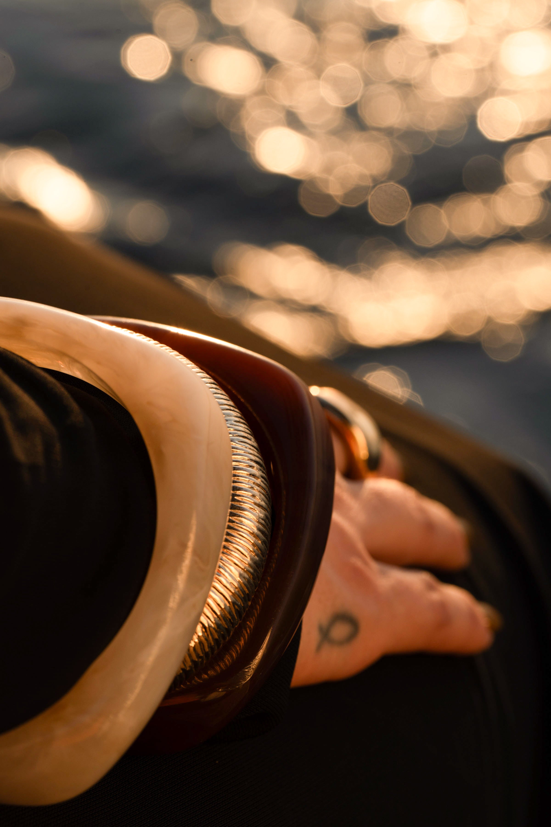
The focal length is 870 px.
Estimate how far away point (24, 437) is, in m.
0.152
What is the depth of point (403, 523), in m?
0.266
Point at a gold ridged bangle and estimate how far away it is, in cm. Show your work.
Location: (236, 537)
Opposite edges: (184, 683), (214, 380)
Apparent span = sqrt((214 - 184)**2 + (683 - 380)**2) = 304 px
Actual span ~ 6.3 cm
Depth = focal length * actual span / apparent span = 870 * 6.3 / 304 = 18.0 cm
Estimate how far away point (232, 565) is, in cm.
17.9
